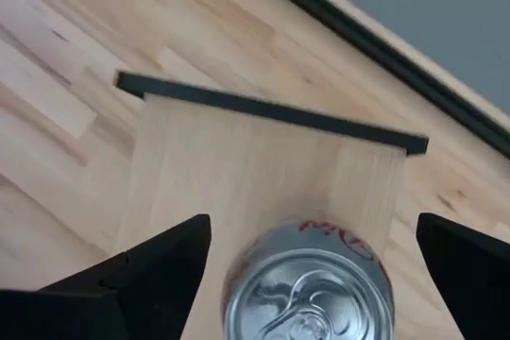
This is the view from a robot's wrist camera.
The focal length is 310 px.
The can @ 308,284 is how far from the camera?
[A] 5.2 cm
[B] 10.4 cm
[B]
For alignment with the can @ 308,284, what lateral step should the arm take?
Left 0.4 cm.
Is the can @ 308,284 higher or lower than the gripper's aim point in the wrist camera, and by what distance?
Down 1.7 cm.
